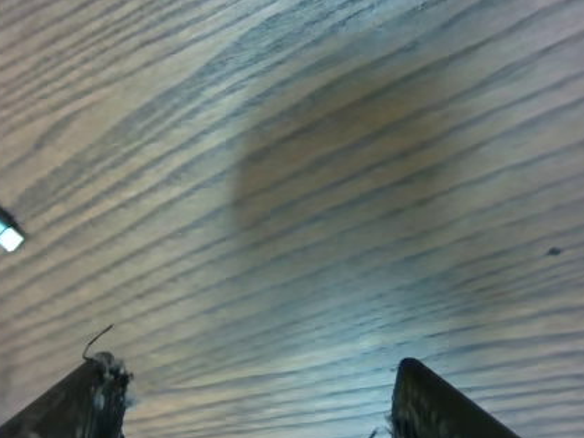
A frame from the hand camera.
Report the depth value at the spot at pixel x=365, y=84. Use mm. ~148 mm
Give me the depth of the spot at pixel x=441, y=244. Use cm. ~16.1 cm
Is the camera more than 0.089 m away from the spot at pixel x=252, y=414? Yep
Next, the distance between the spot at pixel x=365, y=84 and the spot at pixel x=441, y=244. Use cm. ~6.1 cm
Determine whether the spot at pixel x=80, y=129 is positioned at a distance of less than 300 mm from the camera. Yep
